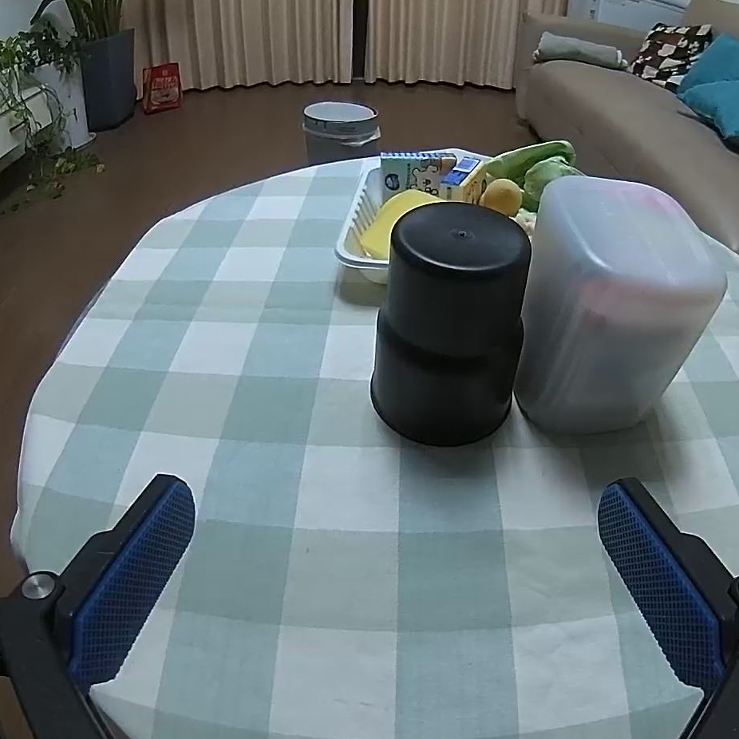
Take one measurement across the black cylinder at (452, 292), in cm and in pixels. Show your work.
Physical size ≈ 13.3 cm
Edges: (437, 445), (462, 203)
Apparent size = sqrt((462 - 437)^2 + (445 - 203)^2) = 243 px
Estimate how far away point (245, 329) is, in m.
0.348
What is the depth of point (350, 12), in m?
2.365
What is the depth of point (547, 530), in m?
0.237
